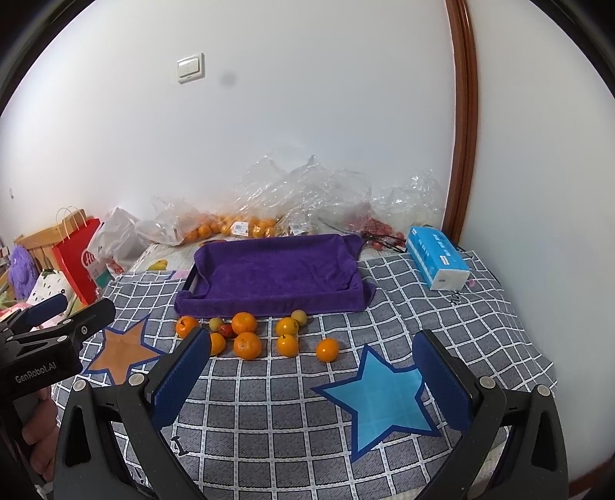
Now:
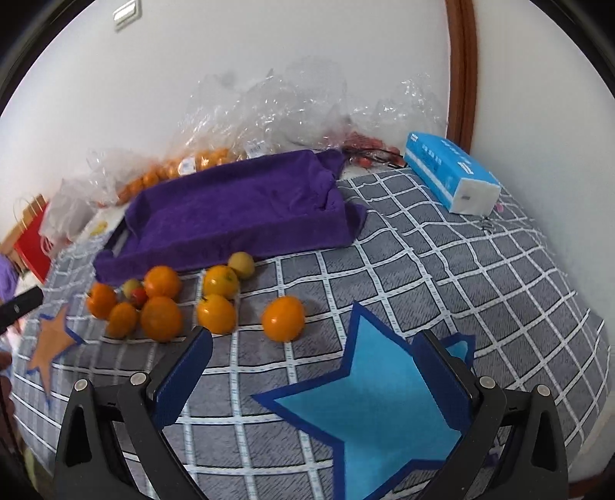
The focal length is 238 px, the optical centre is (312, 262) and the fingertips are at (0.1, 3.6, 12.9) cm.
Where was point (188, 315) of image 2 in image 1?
[265, 345]
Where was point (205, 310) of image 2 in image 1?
[282, 342]
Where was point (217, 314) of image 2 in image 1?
[290, 345]
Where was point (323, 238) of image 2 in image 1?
[347, 305]
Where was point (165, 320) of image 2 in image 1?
[254, 347]
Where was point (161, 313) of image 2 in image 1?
[251, 342]
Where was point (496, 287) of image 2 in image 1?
[451, 339]
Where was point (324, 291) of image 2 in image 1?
[348, 337]
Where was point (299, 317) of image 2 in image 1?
[337, 350]
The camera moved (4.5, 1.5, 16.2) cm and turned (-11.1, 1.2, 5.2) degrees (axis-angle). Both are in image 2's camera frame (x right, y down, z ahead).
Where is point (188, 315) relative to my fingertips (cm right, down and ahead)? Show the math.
Same point in image 1: (265, 345)
Lens distortion: too large to triangulate
Estimated depth: about 20.1 cm
Right of the camera: about -11.8 cm
Down from the camera: about 5.0 cm
Offset = (right, down, depth) - fingertips = (-11.8, 5.0, 20.1) - (0.1, 3.6, 12.9) = (-11.9, 1.4, 7.2) cm
Would closing now pinch that exact spot? no
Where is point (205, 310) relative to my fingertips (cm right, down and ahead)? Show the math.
Same point in image 1: (282, 342)
Lens distortion: too large to triangulate
Estimated depth: about 17.2 cm
Right of the camera: about -8.5 cm
Down from the camera: about 3.8 cm
Offset = (right, down, depth) - fingertips = (-8.5, 3.8, 17.2) - (0.1, 3.6, 12.9) = (-8.6, 0.2, 4.3) cm
Would closing now pinch that exact spot? no
